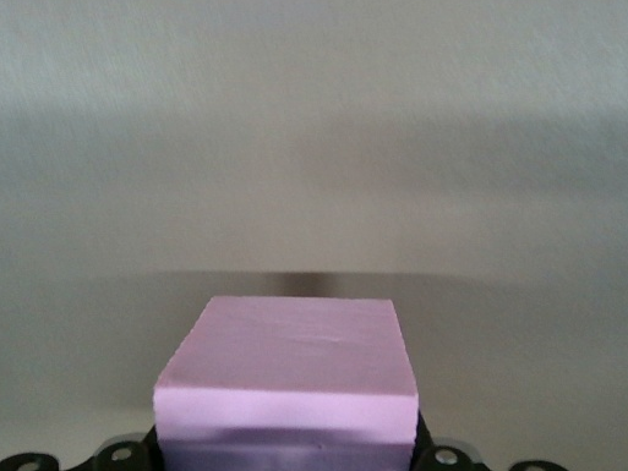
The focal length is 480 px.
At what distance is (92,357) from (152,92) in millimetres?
120

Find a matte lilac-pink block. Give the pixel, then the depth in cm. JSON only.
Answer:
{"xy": [293, 368], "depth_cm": 11.9}

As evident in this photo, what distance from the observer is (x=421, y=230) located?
0.196 meters

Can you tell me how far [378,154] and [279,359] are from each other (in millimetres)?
98

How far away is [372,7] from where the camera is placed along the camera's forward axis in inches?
6.89

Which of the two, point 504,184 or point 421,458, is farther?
point 504,184

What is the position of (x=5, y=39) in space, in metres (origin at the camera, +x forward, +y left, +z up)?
(0.180, 0.115, 0.073)

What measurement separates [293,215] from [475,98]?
0.280ft

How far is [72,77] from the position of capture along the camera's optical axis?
0.183m

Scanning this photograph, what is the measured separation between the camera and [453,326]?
207mm

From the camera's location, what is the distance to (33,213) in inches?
7.75

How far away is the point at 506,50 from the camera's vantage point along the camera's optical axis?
0.178m

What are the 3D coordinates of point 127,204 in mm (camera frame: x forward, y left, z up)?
(195, 76, 12)

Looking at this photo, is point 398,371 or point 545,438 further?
point 545,438

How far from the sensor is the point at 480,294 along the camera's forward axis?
20.3cm

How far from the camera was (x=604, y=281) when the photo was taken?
7.92 inches

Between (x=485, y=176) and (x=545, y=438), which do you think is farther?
(x=545, y=438)

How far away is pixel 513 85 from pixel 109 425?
0.230 metres
